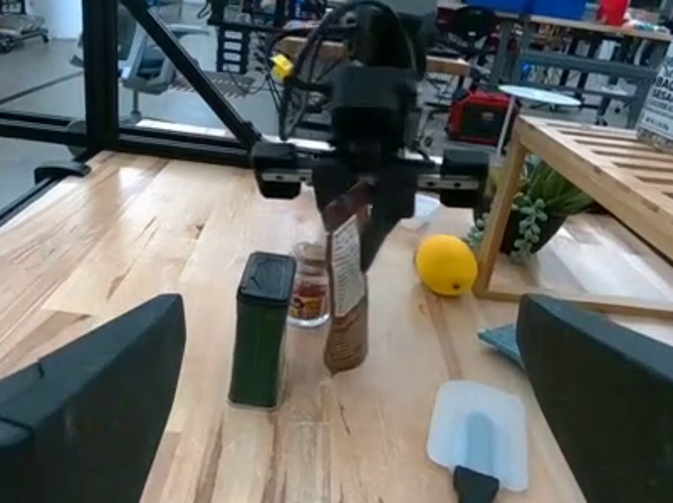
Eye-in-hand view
- An arrow in the image starts at the lemon and ends at the black lid. Ignoring vertical movement, which way does it point, right or left?
- left
- If the black lid and the lemon were accidentally swapped, on which side of the black lid would the lemon then be, left or right?
- left
- If the camera's near clipping plane were pushed steadily outward, which of the lemon or the black lid would get clipped first?
- the black lid
